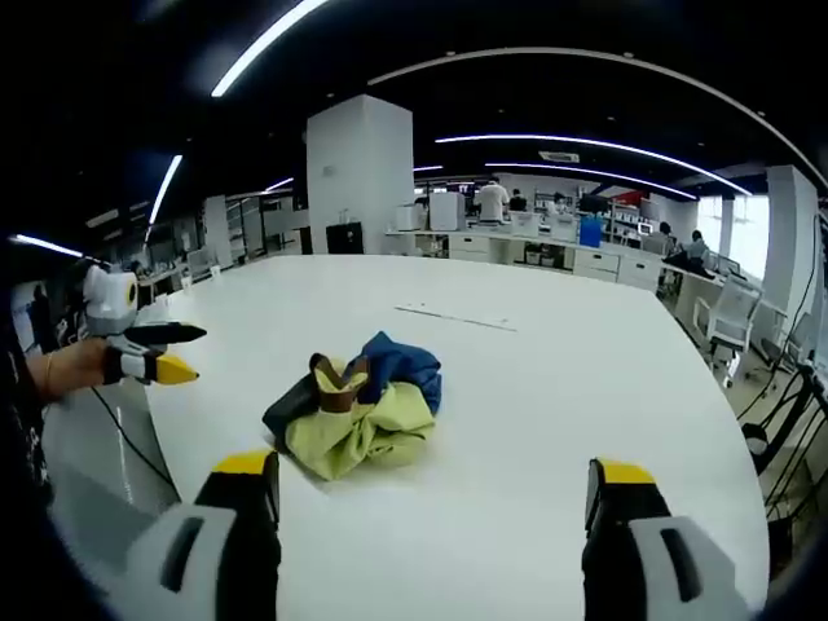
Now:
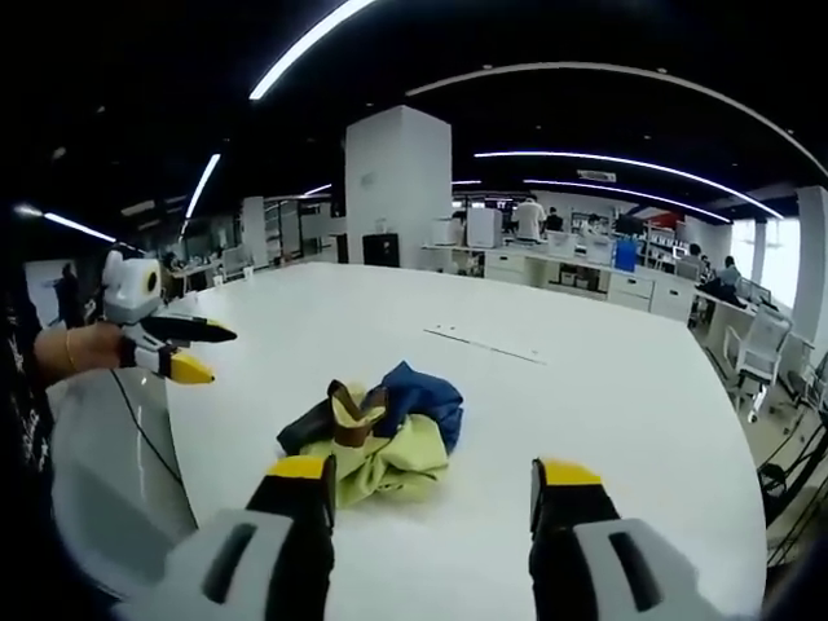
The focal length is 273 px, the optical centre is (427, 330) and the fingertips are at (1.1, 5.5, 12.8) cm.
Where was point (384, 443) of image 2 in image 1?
[370, 408]
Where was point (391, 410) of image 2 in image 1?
[373, 376]
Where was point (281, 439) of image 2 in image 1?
[266, 419]
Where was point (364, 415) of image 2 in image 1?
[347, 383]
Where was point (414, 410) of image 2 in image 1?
[395, 377]
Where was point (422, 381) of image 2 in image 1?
[400, 348]
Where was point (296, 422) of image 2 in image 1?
[280, 400]
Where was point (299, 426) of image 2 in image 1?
[283, 404]
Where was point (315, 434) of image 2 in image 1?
[300, 408]
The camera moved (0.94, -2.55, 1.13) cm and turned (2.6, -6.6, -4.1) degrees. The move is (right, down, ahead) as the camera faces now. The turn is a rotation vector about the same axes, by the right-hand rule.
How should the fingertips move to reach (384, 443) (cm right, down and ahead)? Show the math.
In image 1: (370, 408)
Lens distortion: too large to triangulate
Depth: about 25.9 cm
Right of the camera: about -4.4 cm
Down from the camera: about 11.5 cm
From the fingertips = (right, down, depth) - fingertips = (-4.4, 11.5, 25.9) - (1.1, 5.5, 12.8) = (-5.5, 6.0, 13.1) cm
If I closed now, would that point be between the fingertips? no
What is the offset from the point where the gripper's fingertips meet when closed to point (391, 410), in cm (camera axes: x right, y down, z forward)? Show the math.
In image 1: (373, 376)
Lens distortion: too large to triangulate
Depth: about 29.1 cm
Right of the camera: about -4.1 cm
Down from the camera: about 8.9 cm
From the fingertips = (right, down, depth) - fingertips = (-4.1, 8.9, 29.1) - (1.1, 5.5, 12.8) = (-5.2, 3.4, 16.3) cm
If I closed now, would that point be between the fingertips? no
